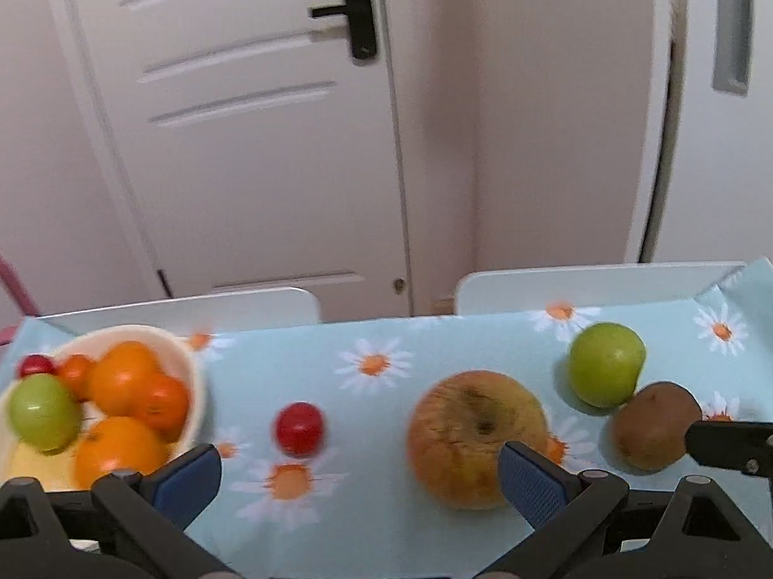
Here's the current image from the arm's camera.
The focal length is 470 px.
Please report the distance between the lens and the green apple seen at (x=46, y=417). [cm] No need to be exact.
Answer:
Approx. 28 cm
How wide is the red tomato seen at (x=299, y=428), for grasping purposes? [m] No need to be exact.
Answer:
Approx. 0.03 m
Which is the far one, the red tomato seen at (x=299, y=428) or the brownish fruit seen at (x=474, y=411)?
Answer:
The red tomato
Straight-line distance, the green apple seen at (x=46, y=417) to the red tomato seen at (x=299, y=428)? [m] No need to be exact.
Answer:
Approx. 0.18 m
